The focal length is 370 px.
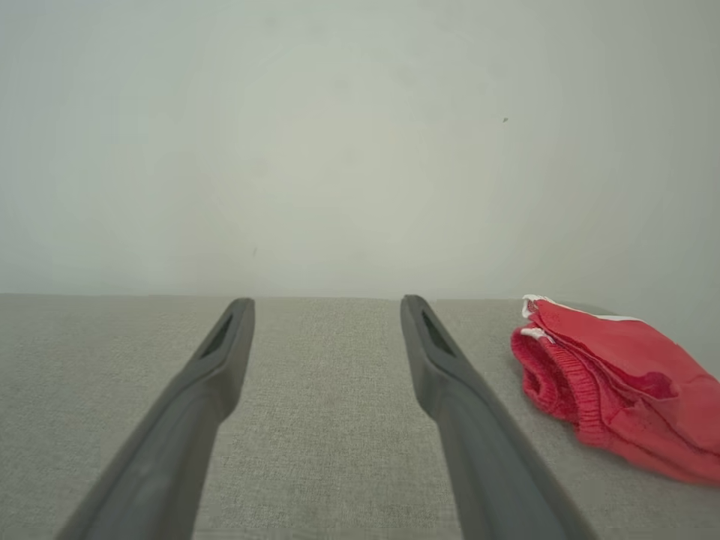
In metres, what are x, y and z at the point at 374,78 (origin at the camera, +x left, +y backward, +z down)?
(-0.019, -0.523, -0.263)

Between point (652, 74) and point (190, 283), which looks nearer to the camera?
point (652, 74)

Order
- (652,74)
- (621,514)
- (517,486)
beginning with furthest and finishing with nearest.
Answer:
(652,74) > (621,514) > (517,486)

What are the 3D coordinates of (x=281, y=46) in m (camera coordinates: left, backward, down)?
(0.108, -0.515, -0.305)

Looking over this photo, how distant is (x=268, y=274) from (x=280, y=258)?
39mm

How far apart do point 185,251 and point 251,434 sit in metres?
0.466

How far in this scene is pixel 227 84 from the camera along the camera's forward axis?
0.533 m

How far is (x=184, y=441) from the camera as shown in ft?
0.209

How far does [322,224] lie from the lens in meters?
0.597

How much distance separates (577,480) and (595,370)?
0.248ft

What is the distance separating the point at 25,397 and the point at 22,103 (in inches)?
21.03

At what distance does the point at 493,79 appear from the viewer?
20.33 inches

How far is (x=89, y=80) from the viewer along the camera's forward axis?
53.9 cm

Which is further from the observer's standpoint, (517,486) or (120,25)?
(120,25)

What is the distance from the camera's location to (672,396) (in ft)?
0.716

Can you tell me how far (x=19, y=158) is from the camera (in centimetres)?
58.4

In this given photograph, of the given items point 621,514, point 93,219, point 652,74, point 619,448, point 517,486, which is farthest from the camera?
point 93,219

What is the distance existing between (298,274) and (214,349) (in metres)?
0.546

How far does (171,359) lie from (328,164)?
36.4cm

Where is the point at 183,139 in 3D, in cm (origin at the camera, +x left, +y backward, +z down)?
(27.2, -56.1, -20.1)

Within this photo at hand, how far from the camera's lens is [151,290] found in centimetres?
65.6

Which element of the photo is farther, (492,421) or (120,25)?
(120,25)

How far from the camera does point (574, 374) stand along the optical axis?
0.257 meters
